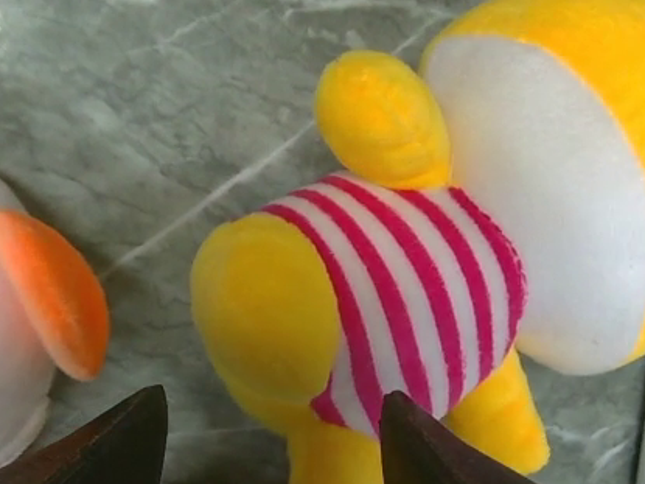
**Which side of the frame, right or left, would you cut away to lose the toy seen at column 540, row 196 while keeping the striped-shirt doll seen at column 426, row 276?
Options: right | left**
right

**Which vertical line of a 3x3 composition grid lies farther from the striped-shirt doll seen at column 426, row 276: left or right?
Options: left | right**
left

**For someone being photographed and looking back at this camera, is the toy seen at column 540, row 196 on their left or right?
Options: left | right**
left

